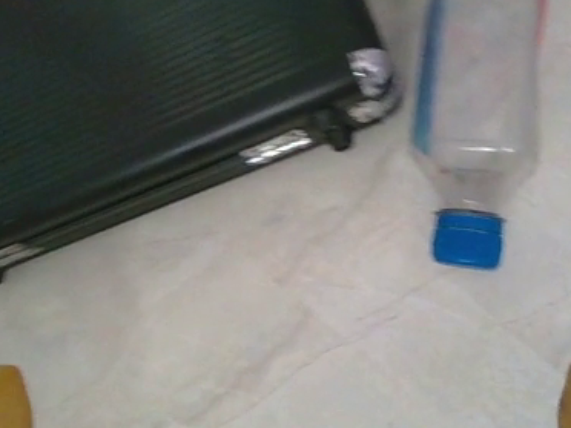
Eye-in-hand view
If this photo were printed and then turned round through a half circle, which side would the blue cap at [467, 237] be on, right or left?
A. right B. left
B
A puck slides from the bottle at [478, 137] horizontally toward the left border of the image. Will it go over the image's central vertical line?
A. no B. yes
B
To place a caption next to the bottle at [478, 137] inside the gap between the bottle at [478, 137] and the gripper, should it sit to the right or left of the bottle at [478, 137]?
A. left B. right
A
